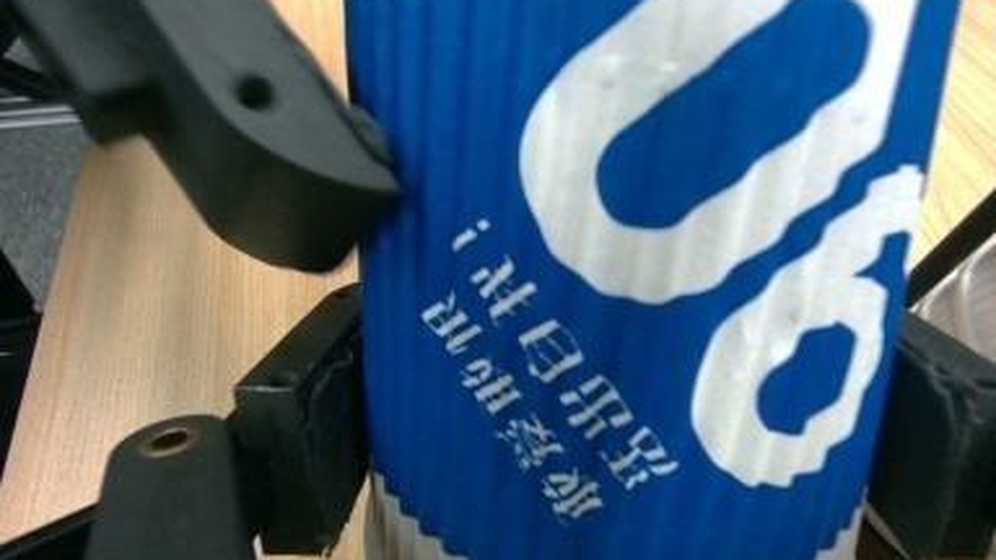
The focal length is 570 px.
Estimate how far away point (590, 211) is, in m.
0.046
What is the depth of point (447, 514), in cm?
6.1
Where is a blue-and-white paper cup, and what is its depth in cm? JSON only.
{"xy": [623, 252], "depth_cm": 4.6}
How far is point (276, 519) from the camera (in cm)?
6.7
